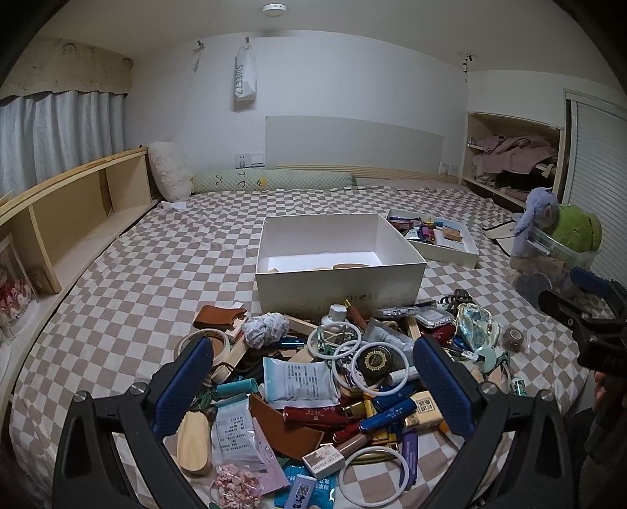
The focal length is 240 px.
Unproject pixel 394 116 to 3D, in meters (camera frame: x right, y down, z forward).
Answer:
(0.511, -0.936, 1.196)

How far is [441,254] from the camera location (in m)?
0.635

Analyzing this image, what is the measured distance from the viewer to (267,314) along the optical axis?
0.359 meters

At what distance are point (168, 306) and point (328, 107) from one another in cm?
126.6

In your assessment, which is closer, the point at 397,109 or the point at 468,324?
the point at 468,324

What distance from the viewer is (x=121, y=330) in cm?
35.5

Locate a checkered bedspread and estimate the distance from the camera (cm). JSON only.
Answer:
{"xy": [157, 255], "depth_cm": 61.3}

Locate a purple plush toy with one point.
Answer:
(541, 212)

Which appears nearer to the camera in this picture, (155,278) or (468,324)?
(468,324)

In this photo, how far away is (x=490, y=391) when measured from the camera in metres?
0.061

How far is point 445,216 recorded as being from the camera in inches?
38.05

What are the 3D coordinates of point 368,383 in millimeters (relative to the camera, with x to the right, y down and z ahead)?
(79, 157, 299)

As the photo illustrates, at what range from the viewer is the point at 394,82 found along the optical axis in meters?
1.067

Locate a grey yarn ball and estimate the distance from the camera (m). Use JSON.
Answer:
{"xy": [265, 329], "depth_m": 0.339}

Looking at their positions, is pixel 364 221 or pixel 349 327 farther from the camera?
pixel 364 221

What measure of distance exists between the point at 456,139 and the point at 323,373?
178.8cm

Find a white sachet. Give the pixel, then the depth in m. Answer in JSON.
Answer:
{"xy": [300, 382], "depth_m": 0.279}

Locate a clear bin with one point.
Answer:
(557,259)

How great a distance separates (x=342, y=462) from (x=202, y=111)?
149.7cm

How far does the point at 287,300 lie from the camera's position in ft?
1.333

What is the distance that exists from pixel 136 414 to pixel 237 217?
2.953 feet

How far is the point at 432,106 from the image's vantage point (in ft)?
3.829

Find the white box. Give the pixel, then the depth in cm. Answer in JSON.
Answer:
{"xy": [341, 282], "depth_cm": 40.1}
